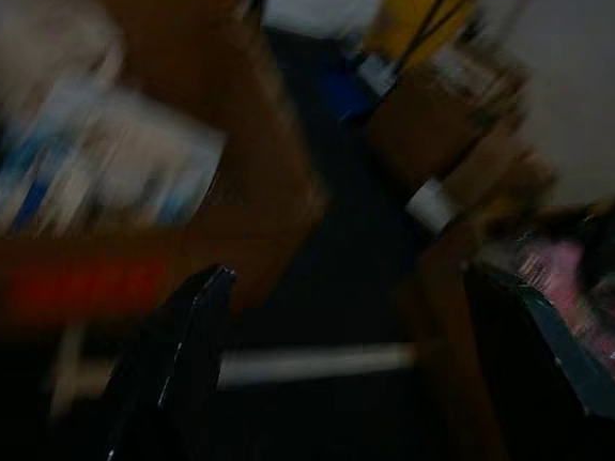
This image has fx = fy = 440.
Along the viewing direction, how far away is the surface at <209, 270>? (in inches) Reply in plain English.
From the lens, the surface at <209, 270> is about 4.1 in away.

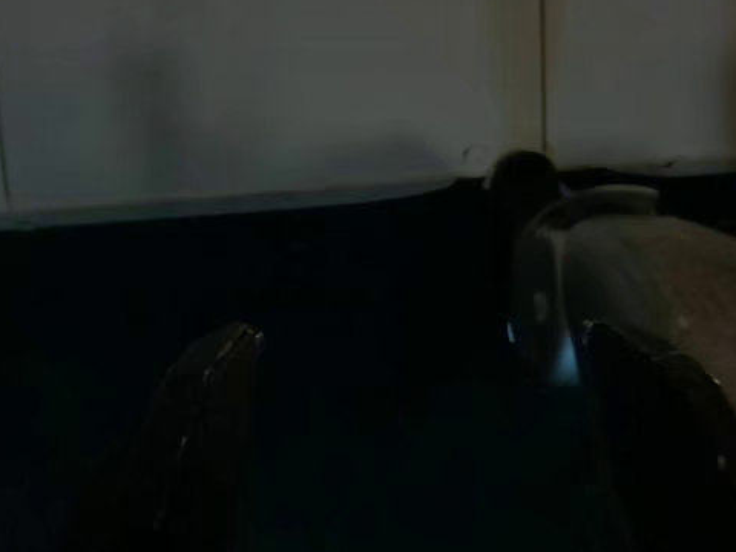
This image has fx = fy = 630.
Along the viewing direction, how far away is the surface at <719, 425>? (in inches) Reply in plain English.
From the lens, the surface at <719, 425> is about 3.0 in away.

